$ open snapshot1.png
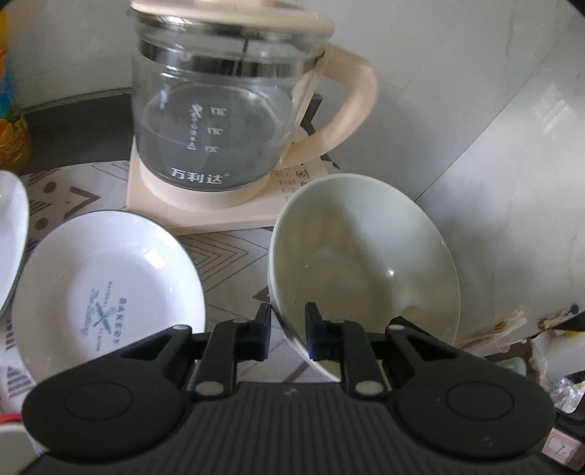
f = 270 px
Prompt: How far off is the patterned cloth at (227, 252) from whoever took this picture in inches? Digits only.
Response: 10

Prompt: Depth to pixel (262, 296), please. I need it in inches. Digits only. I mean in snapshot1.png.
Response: 10

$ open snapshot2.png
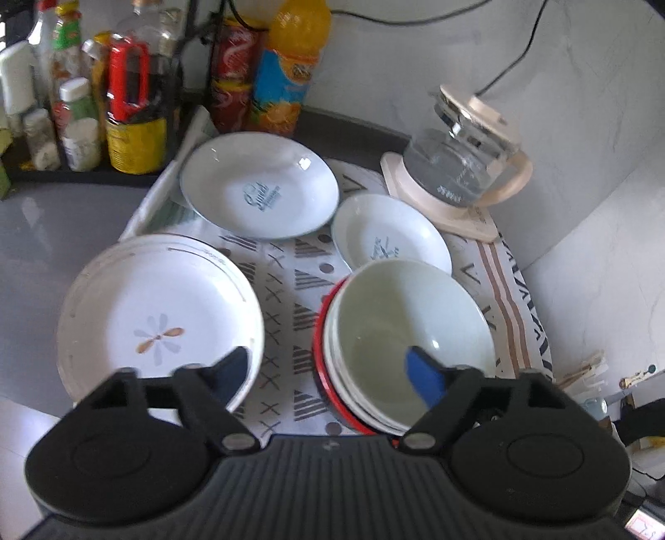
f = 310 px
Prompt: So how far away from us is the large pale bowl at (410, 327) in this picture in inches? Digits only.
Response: 12

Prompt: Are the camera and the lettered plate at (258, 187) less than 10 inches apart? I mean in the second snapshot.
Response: no

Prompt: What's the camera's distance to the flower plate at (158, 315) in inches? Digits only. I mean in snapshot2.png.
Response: 11

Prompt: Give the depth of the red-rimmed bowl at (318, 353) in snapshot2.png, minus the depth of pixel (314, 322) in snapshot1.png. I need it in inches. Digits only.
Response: 5

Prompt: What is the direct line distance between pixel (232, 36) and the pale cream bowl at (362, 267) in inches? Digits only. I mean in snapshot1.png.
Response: 8

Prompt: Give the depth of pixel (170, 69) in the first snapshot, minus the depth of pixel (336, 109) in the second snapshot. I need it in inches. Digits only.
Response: -14

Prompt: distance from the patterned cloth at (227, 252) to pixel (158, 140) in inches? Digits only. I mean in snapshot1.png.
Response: 5

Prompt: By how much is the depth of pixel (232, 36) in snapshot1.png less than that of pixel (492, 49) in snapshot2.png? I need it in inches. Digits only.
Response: 10

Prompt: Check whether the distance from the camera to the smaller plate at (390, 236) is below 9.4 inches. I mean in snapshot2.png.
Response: no

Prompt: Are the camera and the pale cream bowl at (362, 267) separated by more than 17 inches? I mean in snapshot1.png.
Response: no

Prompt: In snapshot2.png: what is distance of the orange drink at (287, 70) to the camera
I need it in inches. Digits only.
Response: 14

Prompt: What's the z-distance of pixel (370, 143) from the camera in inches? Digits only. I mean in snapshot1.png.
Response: 21

